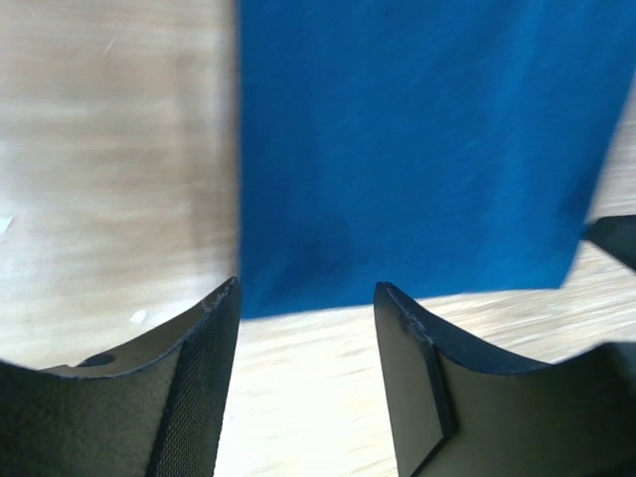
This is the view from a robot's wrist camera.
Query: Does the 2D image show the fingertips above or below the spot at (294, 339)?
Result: above
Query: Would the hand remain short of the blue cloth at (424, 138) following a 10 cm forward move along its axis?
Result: no
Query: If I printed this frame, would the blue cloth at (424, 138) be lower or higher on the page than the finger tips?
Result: higher
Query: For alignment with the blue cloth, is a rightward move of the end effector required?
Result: yes
